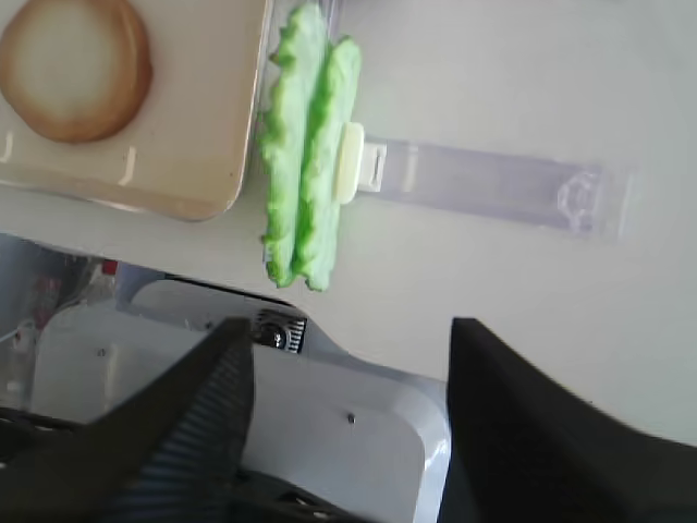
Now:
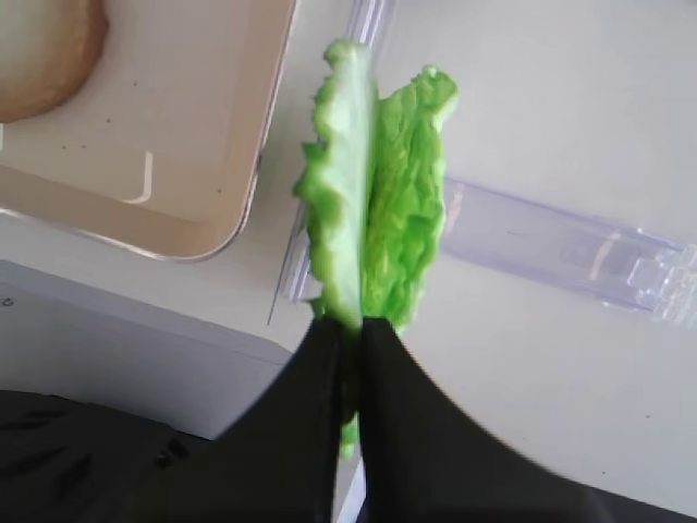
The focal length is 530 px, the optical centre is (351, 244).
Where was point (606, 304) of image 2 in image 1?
[545, 230]
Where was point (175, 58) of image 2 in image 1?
[195, 84]
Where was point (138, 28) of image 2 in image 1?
[171, 69]
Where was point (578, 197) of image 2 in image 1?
[500, 140]
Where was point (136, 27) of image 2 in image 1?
[169, 69]
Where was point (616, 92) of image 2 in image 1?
[511, 53]
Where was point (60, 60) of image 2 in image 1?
[119, 93]
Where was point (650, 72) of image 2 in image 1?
[534, 34]
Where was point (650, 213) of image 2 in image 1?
[563, 144]
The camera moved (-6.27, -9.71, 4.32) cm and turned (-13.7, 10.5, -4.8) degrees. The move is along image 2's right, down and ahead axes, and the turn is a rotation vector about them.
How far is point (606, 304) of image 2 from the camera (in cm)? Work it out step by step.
Same point in image 1: (545, 230)
Lens distortion: small
Without the rotation = (545, 230) rotated by (13.7, -10.5, 4.8) degrees = (450, 116)
Parallax in y = 116 - 304 = -188 px
Pixels from centre = 116 - 244 = -128 px
Depth = (focal length * move down - pixels from centre * move ahead) / parallax = (530 * (-9.71) - (-128) * 4.32) / (-188) = (-5146.3 - (-552.96)) / (-188) = -4593.34 / (-188) = 24.4 cm
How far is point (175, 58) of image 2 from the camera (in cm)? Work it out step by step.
Same point in image 1: (195, 84)
Lens distortion: small
Without the rotation = (195, 84) rotated by (13.7, -10.5, 4.8) degrees = (78, -109)
Parallax in y = -109 - 58 = -167 px
Pixels from centre = -109 - 244 = -353 px
Depth = (focal length * move down - pixels from centre * move ahead) / parallax = (530 * (-9.71) - (-353) * 4.32) / (-167) = (-5146.3 - (-1524.96)) / (-167) = -3621.34 / (-167) = 21.7 cm
